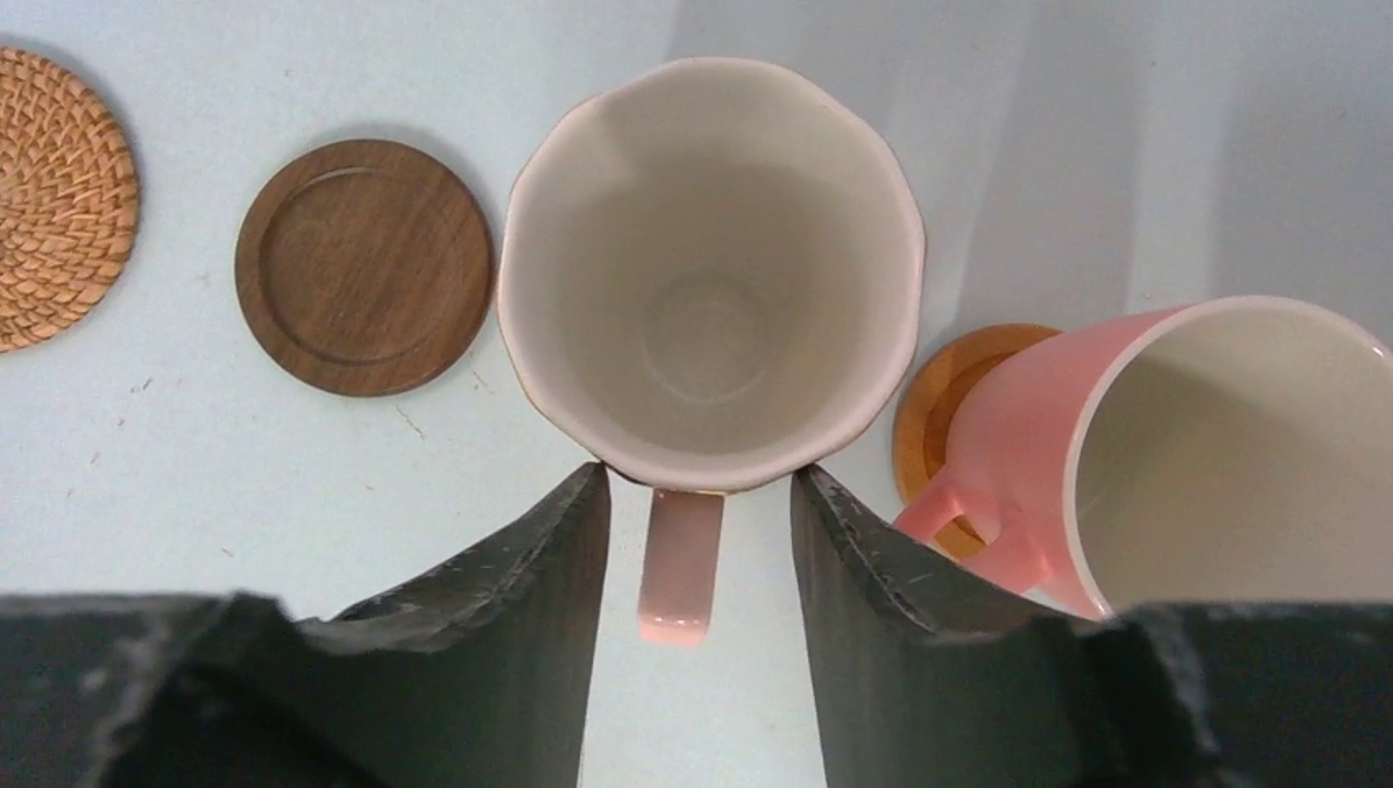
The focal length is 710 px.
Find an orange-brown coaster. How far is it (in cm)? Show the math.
Location: (69, 196)
Edges: (68, 73), (68, 325)
Size in pixels = 325 − 73 = 252 px
Physical size ≈ 8.9 cm
Distance = focal length × physical size / size in pixels = 710 × 8.9 / 252 = 25.1 cm
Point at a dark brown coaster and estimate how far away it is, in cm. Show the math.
Location: (365, 247)
Edges: (363, 140), (363, 394)
Size in pixels = 394 − 140 = 254 px
Physical size ≈ 8.9 cm
Distance = focal length × physical size / size in pixels = 710 × 8.9 / 254 = 24.9 cm
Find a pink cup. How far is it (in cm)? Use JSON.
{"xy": [1168, 467], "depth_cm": 21.4}
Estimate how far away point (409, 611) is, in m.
0.074
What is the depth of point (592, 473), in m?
0.137
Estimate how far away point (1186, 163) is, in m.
0.259
